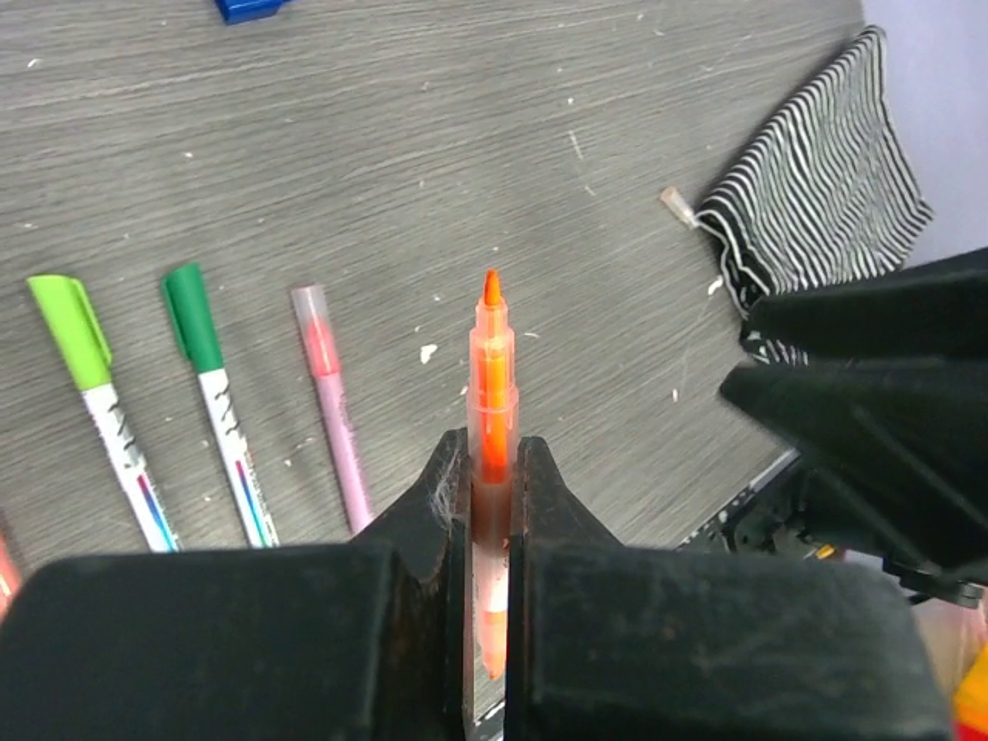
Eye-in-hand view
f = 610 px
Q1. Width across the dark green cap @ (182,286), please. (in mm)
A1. 14 mm.

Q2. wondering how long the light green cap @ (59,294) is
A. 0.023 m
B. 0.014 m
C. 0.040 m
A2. C.

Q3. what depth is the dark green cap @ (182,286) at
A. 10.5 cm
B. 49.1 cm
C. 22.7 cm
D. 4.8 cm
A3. C.

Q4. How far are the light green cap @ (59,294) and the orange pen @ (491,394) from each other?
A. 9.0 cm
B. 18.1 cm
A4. B.

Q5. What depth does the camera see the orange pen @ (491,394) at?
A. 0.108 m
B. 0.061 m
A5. A.

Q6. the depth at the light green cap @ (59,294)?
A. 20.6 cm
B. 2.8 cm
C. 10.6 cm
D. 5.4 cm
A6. A.

